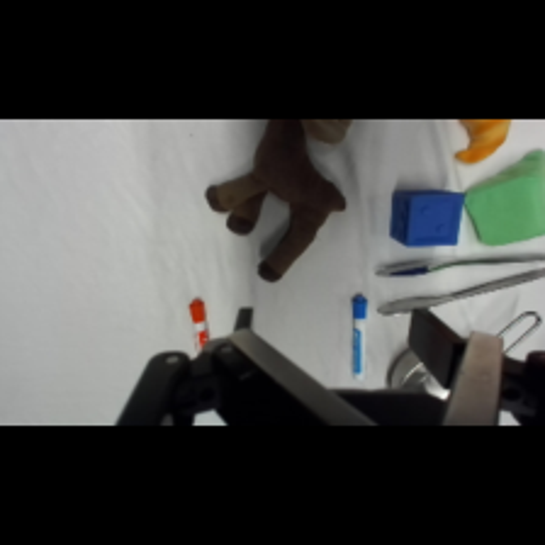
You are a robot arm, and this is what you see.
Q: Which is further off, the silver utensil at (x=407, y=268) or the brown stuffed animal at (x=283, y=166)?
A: The silver utensil
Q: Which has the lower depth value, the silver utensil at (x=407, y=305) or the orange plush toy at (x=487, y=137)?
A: The orange plush toy
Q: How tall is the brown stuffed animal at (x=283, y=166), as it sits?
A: Approximately 5.2 cm
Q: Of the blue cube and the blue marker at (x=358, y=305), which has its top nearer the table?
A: The blue marker
